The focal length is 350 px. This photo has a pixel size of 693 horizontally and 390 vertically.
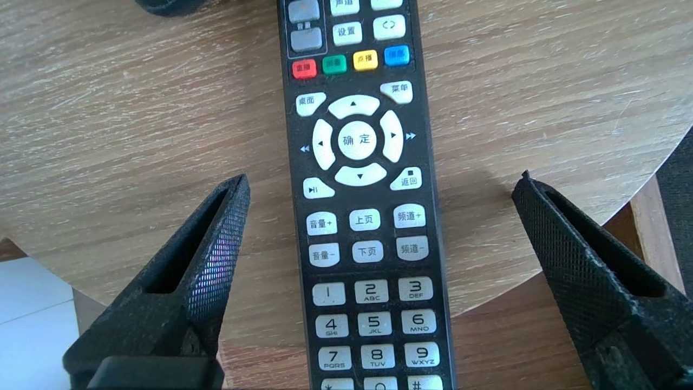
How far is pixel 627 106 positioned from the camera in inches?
5.02

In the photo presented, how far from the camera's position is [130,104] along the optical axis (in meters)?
0.156

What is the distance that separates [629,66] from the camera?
0.418ft

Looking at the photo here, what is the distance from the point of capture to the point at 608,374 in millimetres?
72

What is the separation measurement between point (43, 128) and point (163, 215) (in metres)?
0.075

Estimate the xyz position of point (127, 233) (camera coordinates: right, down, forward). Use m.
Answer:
(-0.100, 0.016, 0.157)

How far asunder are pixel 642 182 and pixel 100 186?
0.734ft

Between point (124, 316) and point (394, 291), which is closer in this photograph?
point (124, 316)

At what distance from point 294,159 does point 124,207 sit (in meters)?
0.091

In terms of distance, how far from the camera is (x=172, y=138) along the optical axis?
154mm

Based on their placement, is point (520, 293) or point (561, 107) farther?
point (520, 293)

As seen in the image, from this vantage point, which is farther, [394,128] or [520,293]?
[520,293]

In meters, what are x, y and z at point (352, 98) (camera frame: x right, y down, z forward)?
(0.002, -0.033, 0.119)

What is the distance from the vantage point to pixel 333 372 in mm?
121

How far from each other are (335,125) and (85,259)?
135mm

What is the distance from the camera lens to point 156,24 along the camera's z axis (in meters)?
0.149

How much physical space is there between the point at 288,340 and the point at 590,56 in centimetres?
16.3

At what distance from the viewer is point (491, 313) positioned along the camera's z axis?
0.231m

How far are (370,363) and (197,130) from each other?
0.117 meters

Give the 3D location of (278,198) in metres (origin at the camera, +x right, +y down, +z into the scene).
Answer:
(-0.029, 0.001, 0.147)

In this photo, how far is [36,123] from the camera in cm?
16.5

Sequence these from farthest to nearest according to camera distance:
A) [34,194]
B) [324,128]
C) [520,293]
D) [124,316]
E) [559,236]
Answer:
[520,293], [34,194], [324,128], [559,236], [124,316]

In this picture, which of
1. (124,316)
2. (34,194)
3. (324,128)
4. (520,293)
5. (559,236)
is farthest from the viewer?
(520,293)
